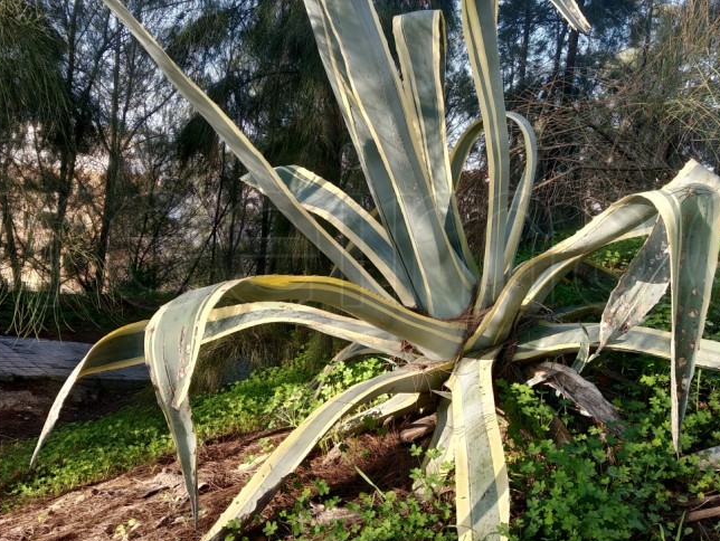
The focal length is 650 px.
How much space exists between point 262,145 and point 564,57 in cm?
298

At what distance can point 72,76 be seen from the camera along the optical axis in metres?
4.20

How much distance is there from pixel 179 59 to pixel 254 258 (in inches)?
61.2

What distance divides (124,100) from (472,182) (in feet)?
9.52

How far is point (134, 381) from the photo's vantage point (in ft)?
17.3

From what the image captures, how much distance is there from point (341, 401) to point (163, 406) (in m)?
0.66

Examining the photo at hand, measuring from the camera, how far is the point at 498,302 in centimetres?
177

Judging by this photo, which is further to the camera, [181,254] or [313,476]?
[181,254]

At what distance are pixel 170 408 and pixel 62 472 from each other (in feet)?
6.05

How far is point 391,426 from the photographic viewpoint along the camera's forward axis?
2.15m

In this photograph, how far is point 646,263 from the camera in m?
1.36

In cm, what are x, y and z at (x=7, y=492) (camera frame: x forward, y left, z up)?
(269, 140, -88)

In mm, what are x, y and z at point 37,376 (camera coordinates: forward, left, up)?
(5042, 2428, -794)

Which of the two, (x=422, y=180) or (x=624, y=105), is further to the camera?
(x=624, y=105)

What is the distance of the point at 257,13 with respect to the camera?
4.35 m

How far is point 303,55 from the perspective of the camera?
399 centimetres

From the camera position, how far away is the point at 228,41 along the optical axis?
4533mm

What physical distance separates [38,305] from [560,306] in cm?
224

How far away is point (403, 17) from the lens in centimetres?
219

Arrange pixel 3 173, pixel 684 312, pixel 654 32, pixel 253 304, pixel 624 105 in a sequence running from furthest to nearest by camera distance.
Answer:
pixel 654 32 → pixel 624 105 → pixel 3 173 → pixel 253 304 → pixel 684 312

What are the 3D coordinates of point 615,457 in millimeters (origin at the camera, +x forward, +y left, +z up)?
(1740, -689, -504)

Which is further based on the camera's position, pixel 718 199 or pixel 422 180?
pixel 422 180

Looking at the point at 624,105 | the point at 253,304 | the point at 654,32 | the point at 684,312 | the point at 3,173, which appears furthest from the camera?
the point at 654,32
